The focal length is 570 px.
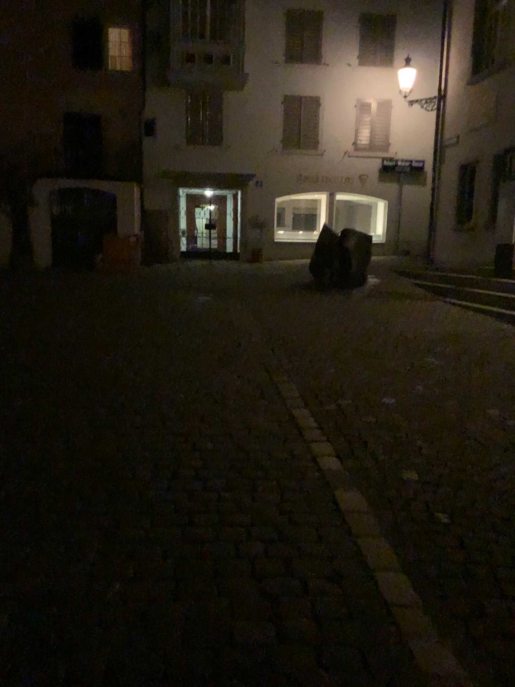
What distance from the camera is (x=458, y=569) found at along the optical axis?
89.6 inches

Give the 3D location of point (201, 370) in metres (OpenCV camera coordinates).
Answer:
(-0.48, 0.30, 4.94)

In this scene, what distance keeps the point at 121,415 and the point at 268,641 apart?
7.23 ft

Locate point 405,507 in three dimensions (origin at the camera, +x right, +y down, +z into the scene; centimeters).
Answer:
(72, 83, 276)

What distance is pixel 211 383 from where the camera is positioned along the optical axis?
4.58m

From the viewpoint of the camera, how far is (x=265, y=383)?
181 inches

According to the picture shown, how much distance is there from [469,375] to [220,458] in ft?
8.43

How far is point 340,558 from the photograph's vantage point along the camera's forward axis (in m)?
2.33

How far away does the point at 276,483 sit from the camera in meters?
2.94

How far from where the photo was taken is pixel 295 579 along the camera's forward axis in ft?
7.15

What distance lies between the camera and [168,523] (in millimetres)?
2508

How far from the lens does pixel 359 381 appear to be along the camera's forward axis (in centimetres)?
465

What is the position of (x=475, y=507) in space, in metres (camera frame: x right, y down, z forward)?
(1.06, 0.83, 2.75)

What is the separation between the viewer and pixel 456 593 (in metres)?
2.13
